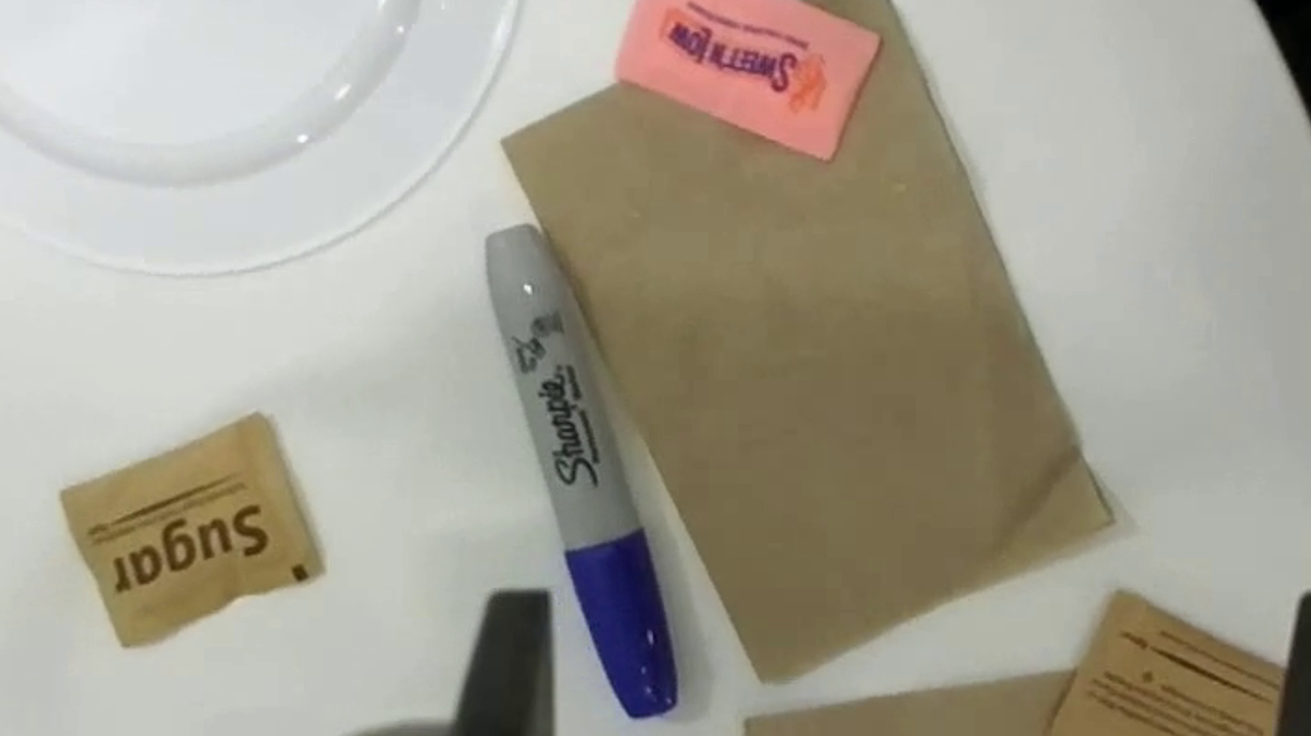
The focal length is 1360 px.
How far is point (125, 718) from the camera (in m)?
0.391
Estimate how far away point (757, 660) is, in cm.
38.5
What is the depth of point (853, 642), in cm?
38.4
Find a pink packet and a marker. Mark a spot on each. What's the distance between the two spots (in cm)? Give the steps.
Pink packet: at (735, 50), depth ≈ 35.3 cm
Marker: at (612, 570), depth ≈ 36.5 cm
Gap across the image ≈ 13.9 cm
Depth gap = 36.5 - 35.3 = 1.2 cm
Straight-line distance = √(gap across the image² + depth gap²) = √(13.9² + 1.2²) = 14.0 cm
